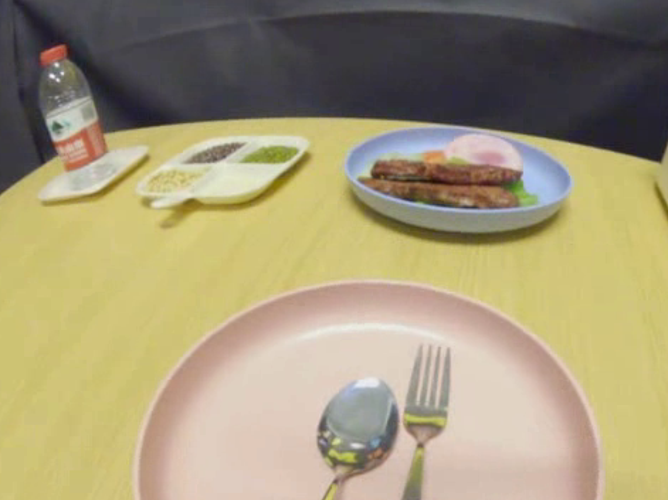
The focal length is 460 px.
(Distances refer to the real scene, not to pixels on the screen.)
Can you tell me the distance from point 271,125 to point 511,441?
0.589 m

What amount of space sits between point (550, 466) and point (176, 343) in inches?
8.86

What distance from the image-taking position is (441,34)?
59.8cm

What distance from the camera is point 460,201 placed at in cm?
33.4

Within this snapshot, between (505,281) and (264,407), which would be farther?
(505,281)

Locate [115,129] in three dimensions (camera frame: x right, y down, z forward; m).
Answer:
(-0.450, -0.307, 0.827)

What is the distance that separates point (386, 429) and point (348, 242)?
18.9 centimetres

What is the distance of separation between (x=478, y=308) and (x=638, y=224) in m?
0.256

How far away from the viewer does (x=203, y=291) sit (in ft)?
1.024

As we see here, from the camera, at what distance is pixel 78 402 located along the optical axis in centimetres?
23.2

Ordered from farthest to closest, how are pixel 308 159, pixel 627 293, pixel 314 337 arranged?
1. pixel 308 159
2. pixel 627 293
3. pixel 314 337

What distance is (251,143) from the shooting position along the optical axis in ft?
1.678

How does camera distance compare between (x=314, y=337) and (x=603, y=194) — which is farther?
(x=603, y=194)

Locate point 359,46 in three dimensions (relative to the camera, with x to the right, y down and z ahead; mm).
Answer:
(20, -369, 643)

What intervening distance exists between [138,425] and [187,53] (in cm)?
72.9

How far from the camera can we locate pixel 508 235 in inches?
13.64

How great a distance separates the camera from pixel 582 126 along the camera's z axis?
60.9cm

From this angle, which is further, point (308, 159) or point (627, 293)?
point (308, 159)

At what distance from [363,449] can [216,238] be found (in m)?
0.251

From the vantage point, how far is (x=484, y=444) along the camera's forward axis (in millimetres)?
180

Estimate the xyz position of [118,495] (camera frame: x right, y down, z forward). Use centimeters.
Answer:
(-11.5, 12.6, 17.6)

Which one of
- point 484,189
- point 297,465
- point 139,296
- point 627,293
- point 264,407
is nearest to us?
point 297,465

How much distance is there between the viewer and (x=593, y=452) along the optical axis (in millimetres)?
148
